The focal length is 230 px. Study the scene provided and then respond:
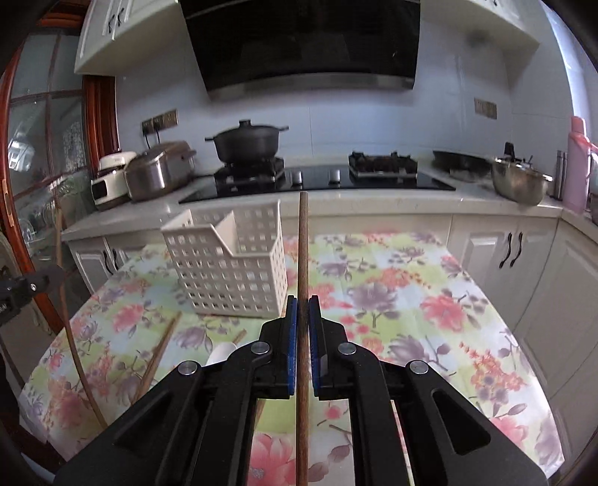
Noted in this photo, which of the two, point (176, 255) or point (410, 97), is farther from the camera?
point (410, 97)

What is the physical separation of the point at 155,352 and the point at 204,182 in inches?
31.87

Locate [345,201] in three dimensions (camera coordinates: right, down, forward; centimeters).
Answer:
(10.2, -9.1, 49.5)

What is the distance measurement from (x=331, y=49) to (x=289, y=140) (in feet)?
1.546

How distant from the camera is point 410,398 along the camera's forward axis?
0.164 feet

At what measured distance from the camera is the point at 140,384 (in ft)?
0.662

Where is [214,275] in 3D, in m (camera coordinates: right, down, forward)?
(-0.111, 0.043, 0.289)

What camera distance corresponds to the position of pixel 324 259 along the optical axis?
451 mm

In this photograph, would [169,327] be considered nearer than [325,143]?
Yes

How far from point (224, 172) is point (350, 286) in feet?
1.887

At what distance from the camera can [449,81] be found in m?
0.760

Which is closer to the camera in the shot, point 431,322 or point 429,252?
point 431,322

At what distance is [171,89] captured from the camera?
0.881 m

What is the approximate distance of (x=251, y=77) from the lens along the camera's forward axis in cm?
76.3

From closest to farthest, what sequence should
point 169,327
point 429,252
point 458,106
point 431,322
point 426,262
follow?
1. point 431,322
2. point 169,327
3. point 426,262
4. point 429,252
5. point 458,106

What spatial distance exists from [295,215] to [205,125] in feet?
2.732

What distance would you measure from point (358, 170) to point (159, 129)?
3.493 feet

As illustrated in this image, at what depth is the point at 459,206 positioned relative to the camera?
1.546ft

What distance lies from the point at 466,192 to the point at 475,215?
7.0 cm

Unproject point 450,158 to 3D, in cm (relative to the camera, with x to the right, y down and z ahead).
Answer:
(63.2, -35.8, 77.1)

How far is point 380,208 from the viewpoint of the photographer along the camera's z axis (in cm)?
49.5

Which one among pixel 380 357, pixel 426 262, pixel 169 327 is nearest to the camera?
pixel 380 357

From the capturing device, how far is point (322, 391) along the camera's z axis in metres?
0.059
